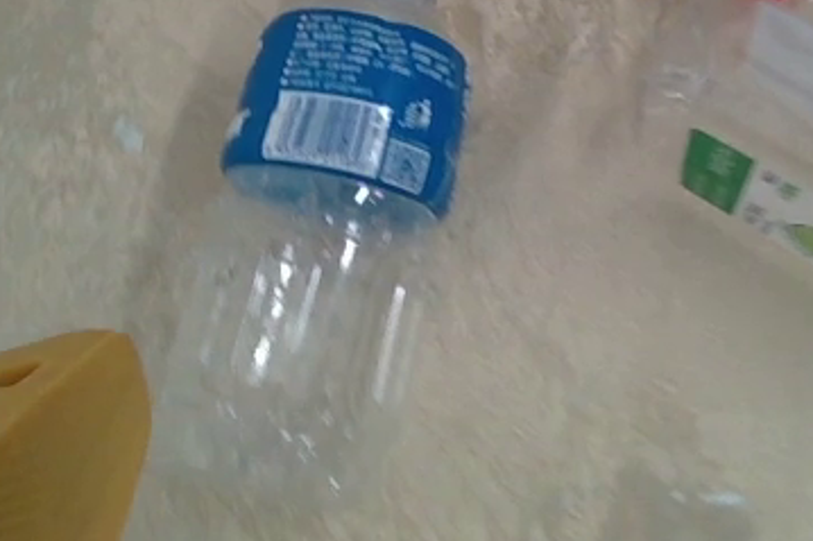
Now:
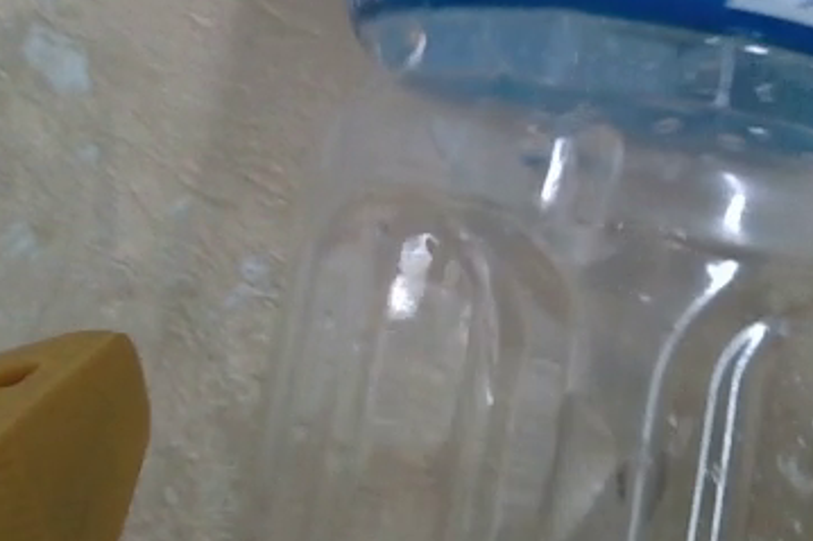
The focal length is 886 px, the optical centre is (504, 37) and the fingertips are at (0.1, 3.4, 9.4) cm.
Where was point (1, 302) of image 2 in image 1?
[70, 243]
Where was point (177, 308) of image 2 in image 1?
[154, 263]
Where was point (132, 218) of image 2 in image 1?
[145, 218]
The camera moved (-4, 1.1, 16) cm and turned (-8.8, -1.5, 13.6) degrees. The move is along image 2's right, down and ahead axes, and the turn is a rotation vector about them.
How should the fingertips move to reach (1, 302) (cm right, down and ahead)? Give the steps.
In image 1: (70, 243)
Lens distortion: small
Without the rotation = (70, 243) rotated by (8.8, 1.5, -13.6) degrees = (153, 192)
Parallax in x = 153 - 1 = 152 px
Pixels from centre = 153 - 504 = -351 px
Depth = (focal length × move right - pixels from centre × move ahead) / parallax = (886 × (-4) - (-351) × 16) / 152 = (-3544 - (-5616)) / 152 = 2072 / 152 = 13.6 cm
Right of the camera ≈ -7.8 cm
Down from the camera ≈ 4.2 cm
From the fingertips = (right, down, depth) - fingertips = (-7.8, 4.2, 13.6) - (0.1, 3.4, 9.4) = (-7.9, 0.8, 4.2) cm
Would closing now pinch that exact spot? no
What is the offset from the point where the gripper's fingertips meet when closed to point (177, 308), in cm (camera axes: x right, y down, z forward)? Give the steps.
In image 1: (154, 263)
Lens distortion: small
Without the rotation = (154, 263) rotated by (8.8, 1.5, -13.6) degrees = (236, 192)
Parallax in y = 192 - 308 = -116 px
Pixels from centre = 192 - 37 = 155 px
Depth = (focal length × move down - pixels from centre × move ahead) / parallax = (886 × 1.1 - 155 × 16) / (-116) = (974.6 - 2480) / (-116) = -1505.4 / (-116) = 13.0 cm
Right of the camera = (x - centre x) × depth / focal length = (177 - 504) × 13.0 / 886 = -4.8 cm
Down from the camera = (y - centre y) × depth / focal length = (308 - 37) × 13.0 / 886 = 4.0 cm
From the fingertips = (right, down, depth) - fingertips = (-4.8, 4.0, 13.0) - (0.1, 3.4, 9.4) = (-4.9, 0.6, 3.6) cm
Would closing now pinch that exact spot? no
